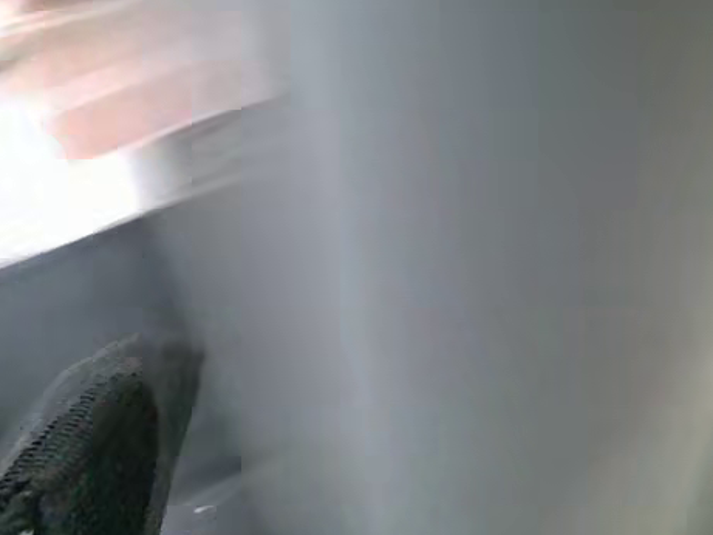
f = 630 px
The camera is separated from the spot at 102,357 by 8.1cm.
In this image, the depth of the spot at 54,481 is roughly 6.4cm.
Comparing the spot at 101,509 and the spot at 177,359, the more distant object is the spot at 177,359.
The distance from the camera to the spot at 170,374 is 8.5cm.
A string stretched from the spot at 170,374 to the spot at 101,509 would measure 2.1cm.
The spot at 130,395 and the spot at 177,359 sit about 1.3cm from each other.
